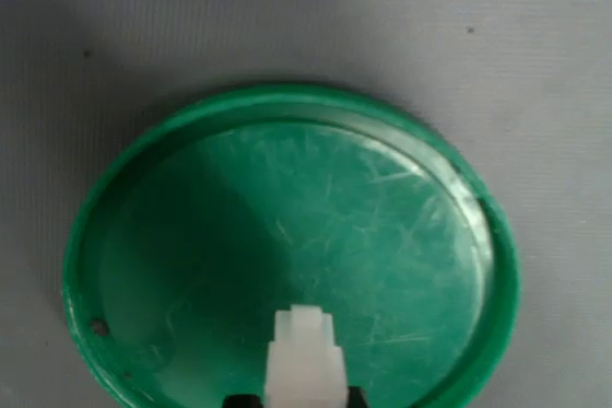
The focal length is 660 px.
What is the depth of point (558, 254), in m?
0.129
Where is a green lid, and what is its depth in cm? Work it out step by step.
Pixel: (350, 216)
Endpoints: (62, 269), (518, 264)
Apparent size = sqrt((518 - 62)^2 + (269 - 264)^2) = 456 px
Real size: about 8.5 cm
Distance = focal length * real size / apparent size = 660 * 8.5 / 456 = 12.3 cm
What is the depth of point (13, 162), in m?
0.121
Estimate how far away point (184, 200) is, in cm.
12.0
